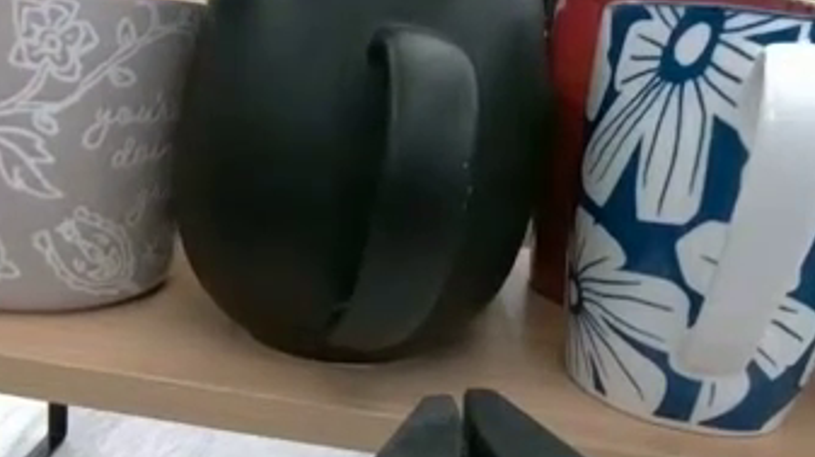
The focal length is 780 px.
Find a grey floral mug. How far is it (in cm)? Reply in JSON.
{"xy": [18, 71], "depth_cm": 18.7}
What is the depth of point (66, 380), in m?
0.20
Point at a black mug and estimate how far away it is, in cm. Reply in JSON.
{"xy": [361, 141], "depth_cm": 17.2}
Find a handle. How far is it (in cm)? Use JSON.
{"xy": [431, 76], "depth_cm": 15.2}
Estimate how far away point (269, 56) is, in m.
0.18
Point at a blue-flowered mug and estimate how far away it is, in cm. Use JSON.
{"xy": [760, 107], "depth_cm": 15.3}
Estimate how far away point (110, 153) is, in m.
0.21
